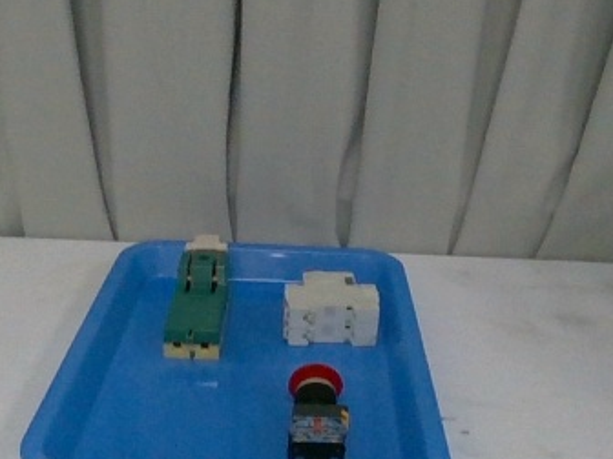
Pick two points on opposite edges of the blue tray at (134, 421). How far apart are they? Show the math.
True size ≈ 26.2 cm
Edges: (63, 363), (431, 382)
Size in the image = √((431 − 63)² + (382 − 363)²) = 368 px
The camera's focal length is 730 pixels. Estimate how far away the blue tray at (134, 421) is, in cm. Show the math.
Distance = focal length × true size ÷ size in the image = 730 × 26.2 ÷ 368 = 52.0 cm
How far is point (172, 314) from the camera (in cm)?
58.5
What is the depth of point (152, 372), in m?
0.568
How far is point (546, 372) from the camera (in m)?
0.585
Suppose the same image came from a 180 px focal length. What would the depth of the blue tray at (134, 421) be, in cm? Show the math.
Distance = focal length × true size ÷ size in the image = 180 × 26.2 ÷ 368 = 12.8 cm
